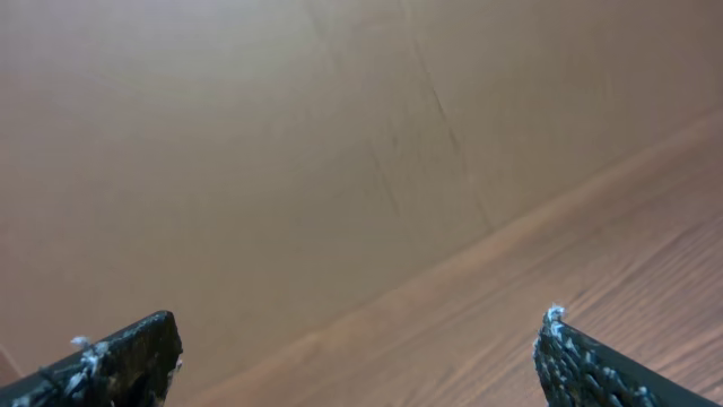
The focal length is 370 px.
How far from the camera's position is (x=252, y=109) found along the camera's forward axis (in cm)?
59.6

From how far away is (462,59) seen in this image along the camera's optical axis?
0.64 m

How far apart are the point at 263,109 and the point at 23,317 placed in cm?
51.0

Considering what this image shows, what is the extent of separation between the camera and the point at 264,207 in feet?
2.04

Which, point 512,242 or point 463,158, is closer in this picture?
point 512,242

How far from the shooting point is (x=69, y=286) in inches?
23.14

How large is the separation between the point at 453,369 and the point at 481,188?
1.178 feet

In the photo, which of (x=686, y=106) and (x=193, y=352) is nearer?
(x=193, y=352)

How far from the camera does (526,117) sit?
677 mm

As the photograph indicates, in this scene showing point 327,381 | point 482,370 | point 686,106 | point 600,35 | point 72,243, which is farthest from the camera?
point 686,106

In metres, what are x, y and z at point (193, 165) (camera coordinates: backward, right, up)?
(-0.593, -0.274, 0.062)

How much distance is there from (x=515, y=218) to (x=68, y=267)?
77.5cm

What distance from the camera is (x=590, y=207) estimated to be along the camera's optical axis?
611mm

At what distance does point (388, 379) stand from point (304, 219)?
0.29 metres

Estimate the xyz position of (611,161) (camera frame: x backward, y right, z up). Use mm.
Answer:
(-720, 492, 85)

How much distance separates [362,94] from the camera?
2.040 feet

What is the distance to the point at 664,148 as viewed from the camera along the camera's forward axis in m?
0.68

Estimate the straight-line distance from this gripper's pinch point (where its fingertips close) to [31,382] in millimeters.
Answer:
64

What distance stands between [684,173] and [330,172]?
1.853 feet

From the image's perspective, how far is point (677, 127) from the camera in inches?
28.92

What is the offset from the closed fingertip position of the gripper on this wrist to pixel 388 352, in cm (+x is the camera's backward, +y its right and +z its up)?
(-41.1, 3.6, -17.1)

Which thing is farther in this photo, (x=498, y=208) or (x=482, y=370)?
(x=498, y=208)

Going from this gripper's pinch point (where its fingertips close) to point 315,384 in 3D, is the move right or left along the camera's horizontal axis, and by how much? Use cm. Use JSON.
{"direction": "left", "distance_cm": 6.5}

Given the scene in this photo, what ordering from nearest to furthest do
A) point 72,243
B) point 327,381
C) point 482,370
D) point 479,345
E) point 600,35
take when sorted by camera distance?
1. point 482,370
2. point 479,345
3. point 327,381
4. point 72,243
5. point 600,35

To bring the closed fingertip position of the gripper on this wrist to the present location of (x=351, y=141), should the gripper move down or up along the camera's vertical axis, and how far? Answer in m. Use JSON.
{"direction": "up", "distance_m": 0.140}

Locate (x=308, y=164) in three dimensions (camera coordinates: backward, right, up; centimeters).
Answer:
(-62.3, -9.1, 6.7)

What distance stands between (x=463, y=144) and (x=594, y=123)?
27.2 centimetres
